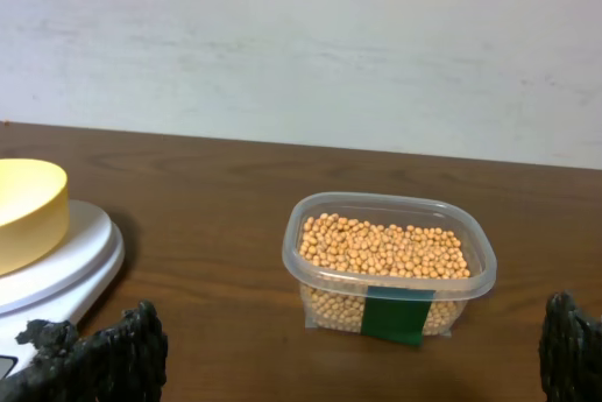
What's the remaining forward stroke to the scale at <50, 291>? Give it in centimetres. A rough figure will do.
14 centimetres
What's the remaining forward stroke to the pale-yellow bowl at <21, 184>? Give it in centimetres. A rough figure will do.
22 centimetres
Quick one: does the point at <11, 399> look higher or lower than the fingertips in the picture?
lower
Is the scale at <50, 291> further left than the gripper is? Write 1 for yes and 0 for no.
1
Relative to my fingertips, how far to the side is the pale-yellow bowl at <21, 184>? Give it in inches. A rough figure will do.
11 inches left
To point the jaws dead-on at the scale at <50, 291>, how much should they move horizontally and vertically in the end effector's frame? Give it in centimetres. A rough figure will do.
21 centimetres left; 9 centimetres down
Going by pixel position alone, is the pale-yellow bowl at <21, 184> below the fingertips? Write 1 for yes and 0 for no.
0
